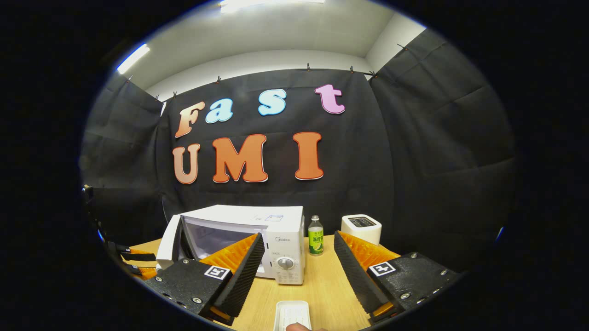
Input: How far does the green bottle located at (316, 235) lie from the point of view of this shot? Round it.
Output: 21 in
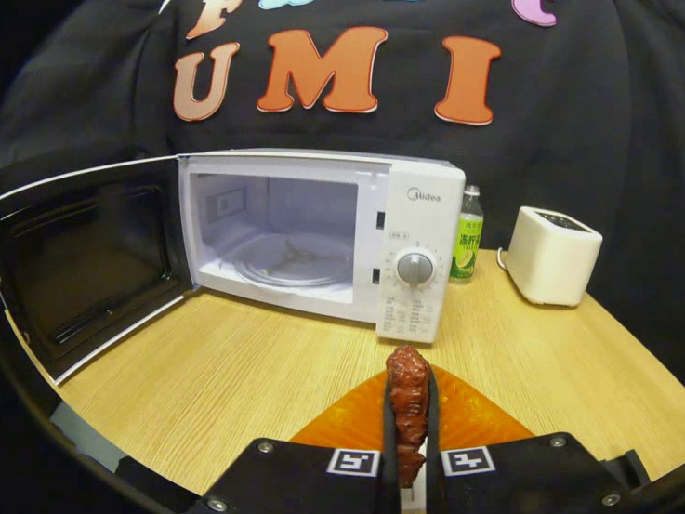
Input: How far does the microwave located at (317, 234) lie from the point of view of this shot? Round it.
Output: 26 in
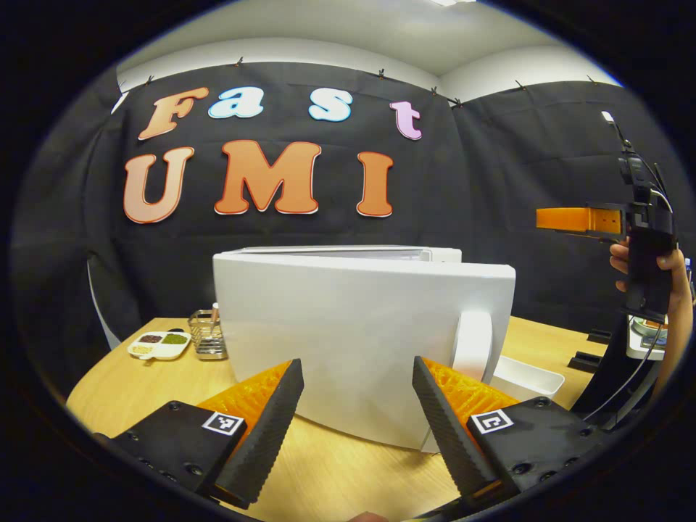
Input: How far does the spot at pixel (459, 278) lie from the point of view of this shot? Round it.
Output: 6 in
